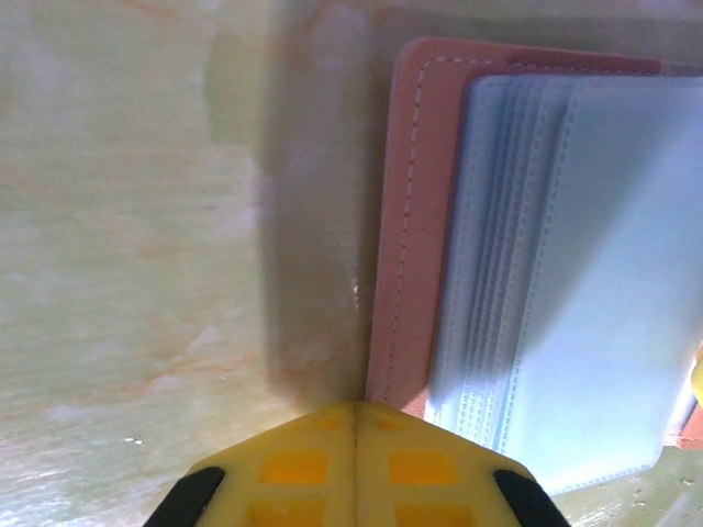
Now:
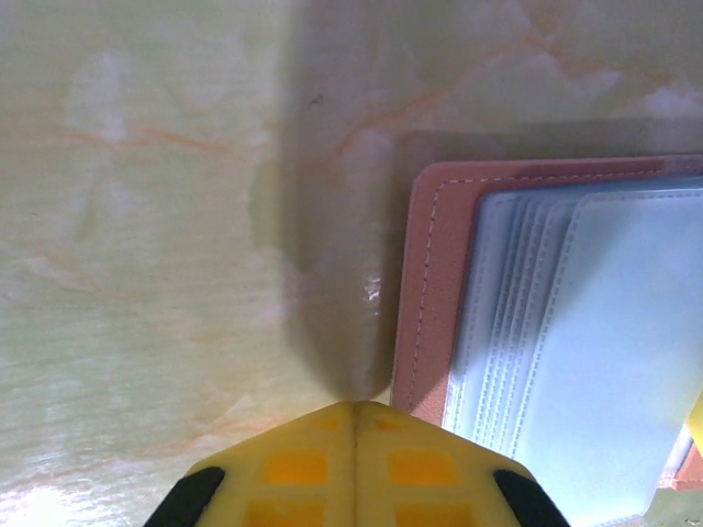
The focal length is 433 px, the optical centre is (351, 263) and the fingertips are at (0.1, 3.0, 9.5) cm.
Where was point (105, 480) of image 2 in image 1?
[45, 430]
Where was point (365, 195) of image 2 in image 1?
[338, 84]
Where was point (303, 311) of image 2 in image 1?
[272, 223]
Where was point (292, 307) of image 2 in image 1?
[259, 219]
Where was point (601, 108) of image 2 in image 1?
[590, 4]
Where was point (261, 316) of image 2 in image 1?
[224, 228]
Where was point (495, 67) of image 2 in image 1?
out of view
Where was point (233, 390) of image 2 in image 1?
[194, 320]
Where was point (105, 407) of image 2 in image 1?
[41, 339]
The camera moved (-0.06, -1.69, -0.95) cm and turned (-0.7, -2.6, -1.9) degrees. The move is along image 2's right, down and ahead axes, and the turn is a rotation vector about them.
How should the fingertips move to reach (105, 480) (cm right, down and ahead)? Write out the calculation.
Match in image 1: (45, 430)
Lens distortion: small
With the camera's turn undone = (45, 430) rotated by (0.7, 2.6, 1.9) degrees = (70, 409)
Disparity in y = 409 - 480 = -71 px
Pixels from centre = 409 - 263 = 146 px
Depth = (focal length × move down - pixels from centre × move ahead) / disparity = (433 × (-1.69) - 146 × (-0.95)) / (-71) = (-731.77 - (-138.7)) / (-71) = -593.07 / (-71) = 8.4 cm
Right of the camera = (x - centre x) × depth / focal length = (105 - 351) × 8.4 / 433 = -4.8 cm
Down from the camera = (y - centre y) × depth / focal length = (480 - 263) × 8.4 / 433 = 4.2 cm
Offset = (right, down, depth) - fingertips = (-4.8, 4.2, 8.4) - (0.1, 3.0, 9.5) = (-4.9, 1.2, -1.1) cm
Between the fingers? maybe
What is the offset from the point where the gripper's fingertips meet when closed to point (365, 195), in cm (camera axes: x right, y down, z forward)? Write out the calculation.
Match in image 1: (338, 84)
Lens distortion: small
With the camera's turn undone = (338, 84) rotated by (0.7, 2.6, 1.9) degrees = (364, 78)
Disparity in y = 78 - 195 = -117 px
Pixels from centre = 78 - 263 = -185 px
Depth = (focal length × move down - pixels from centre × move ahead) / disparity = (433 × (-1.69) - (-185) × (-0.95)) / (-117) = (-731.77 - 175.75) / (-117) = -907.52 / (-117) = 7.8 cm
Right of the camera = (x - centre x) × depth / focal length = (365 - 351) × 7.8 / 433 = 0.3 cm
Down from the camera = (y - centre y) × depth / focal length = (195 - 263) × 7.8 / 433 = -1.2 cm
Offset = (right, down, depth) - fingertips = (0.3, -1.2, 7.8) - (0.1, 3.0, 9.5) = (0.2, -4.2, -1.7) cm
Between the fingers? no
